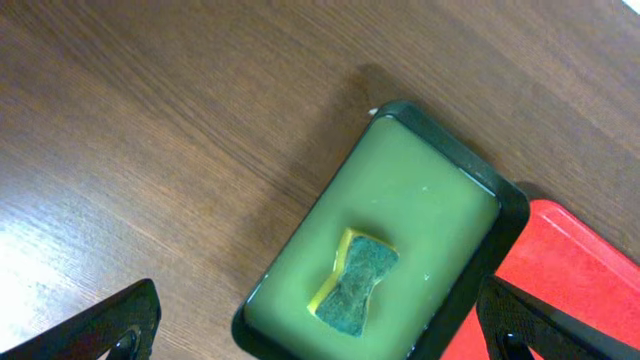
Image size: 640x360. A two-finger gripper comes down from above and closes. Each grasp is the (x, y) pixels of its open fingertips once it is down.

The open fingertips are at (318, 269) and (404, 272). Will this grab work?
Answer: Yes

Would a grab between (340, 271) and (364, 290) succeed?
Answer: No

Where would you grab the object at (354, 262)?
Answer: [[330, 265], [373, 296]]

